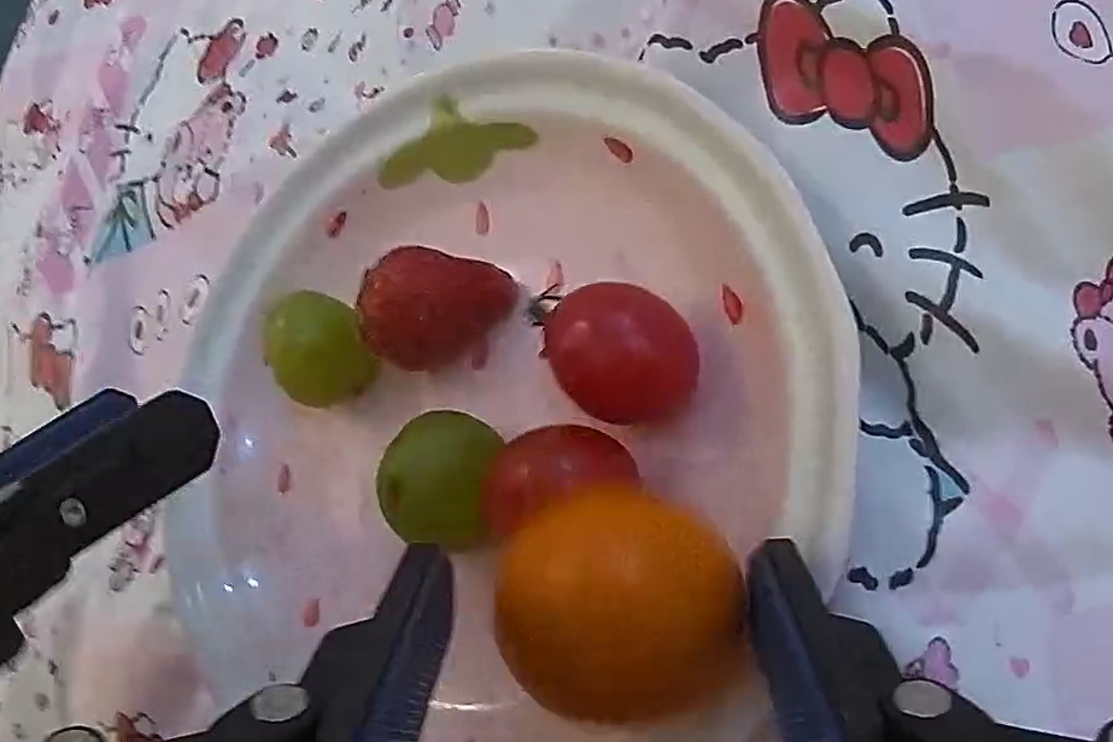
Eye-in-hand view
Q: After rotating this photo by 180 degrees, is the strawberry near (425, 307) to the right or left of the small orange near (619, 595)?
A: right
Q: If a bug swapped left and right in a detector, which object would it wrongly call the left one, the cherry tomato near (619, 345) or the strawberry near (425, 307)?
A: the cherry tomato
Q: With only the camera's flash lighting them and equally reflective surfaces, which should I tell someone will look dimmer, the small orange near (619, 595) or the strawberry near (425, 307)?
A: the strawberry
